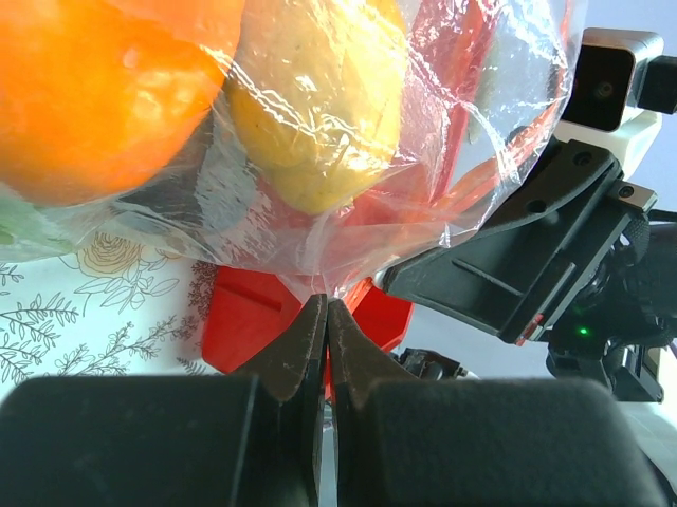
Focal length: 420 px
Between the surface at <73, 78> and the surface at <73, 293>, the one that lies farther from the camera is the surface at <73, 293>.
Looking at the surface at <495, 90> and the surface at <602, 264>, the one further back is the surface at <602, 264>.
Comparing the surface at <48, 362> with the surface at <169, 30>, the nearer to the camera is the surface at <169, 30>.
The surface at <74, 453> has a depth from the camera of 29 millimetres.
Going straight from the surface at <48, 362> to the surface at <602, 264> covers 292 millimetres.
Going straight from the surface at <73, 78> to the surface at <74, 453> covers 69 millimetres.
